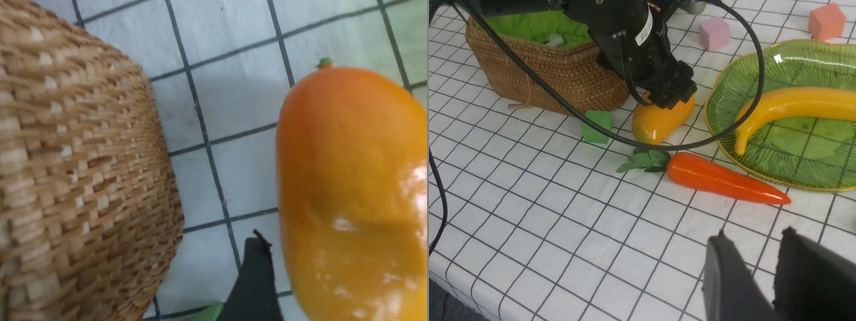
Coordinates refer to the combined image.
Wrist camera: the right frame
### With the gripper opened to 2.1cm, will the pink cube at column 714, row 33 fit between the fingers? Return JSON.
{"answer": false}

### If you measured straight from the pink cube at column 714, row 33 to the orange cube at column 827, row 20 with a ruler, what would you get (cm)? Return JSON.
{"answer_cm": 15.8}

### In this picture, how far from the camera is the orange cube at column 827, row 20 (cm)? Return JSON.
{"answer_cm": 59.1}

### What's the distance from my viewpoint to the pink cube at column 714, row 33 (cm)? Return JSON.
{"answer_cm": 64.4}

